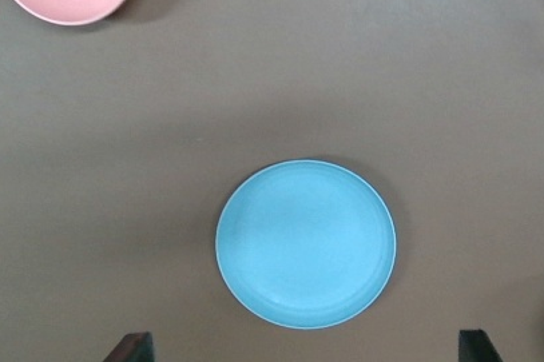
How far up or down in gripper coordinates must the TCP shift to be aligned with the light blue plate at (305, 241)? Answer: down: 9.3 cm
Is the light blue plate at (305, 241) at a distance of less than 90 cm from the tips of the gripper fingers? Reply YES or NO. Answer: YES
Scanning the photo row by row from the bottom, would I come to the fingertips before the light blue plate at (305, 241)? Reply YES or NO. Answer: YES
